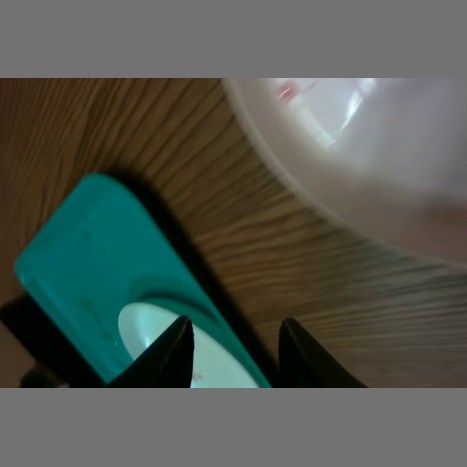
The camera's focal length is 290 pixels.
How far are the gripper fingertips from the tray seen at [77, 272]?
Approximately 336 millimetres.
